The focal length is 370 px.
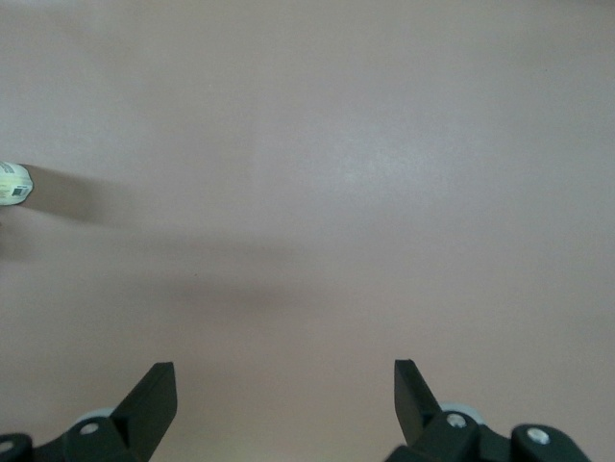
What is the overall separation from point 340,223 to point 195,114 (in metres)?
0.308

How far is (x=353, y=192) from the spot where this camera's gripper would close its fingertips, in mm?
496

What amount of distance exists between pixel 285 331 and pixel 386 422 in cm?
24.8

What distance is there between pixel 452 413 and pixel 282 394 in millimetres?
615

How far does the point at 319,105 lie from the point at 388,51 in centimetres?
14.4

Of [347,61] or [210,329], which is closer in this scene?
[347,61]

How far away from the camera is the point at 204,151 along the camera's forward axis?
63.2 cm

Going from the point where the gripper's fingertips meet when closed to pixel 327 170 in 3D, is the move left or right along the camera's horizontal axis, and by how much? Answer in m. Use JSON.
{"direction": "right", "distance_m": 0.041}

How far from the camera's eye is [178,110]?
62.6 cm

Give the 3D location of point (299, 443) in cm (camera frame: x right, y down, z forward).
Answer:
(-1.9, 38.6, 67.7)

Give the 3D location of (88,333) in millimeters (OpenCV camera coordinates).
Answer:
(-398, 182, 664)

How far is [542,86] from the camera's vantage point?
2.008ft

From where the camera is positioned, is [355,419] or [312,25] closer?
[312,25]

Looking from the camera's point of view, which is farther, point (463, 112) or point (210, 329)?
point (210, 329)

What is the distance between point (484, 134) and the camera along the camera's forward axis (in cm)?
62.2

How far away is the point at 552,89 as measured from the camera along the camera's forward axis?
612 millimetres

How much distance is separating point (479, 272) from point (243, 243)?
16.23 inches

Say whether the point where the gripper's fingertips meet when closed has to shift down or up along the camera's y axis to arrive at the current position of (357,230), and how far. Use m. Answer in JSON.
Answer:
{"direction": "up", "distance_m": 0.063}

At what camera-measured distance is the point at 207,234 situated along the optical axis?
0.645 meters

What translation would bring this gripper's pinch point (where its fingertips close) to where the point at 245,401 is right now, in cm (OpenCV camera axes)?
(-10.6, 24.7, 50.8)

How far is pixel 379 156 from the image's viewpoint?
2.062 ft

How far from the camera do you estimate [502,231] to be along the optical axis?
637 mm

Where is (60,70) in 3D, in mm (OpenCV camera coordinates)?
(-421, -273, 621)

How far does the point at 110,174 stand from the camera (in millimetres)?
638

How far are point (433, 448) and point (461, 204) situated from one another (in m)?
0.601
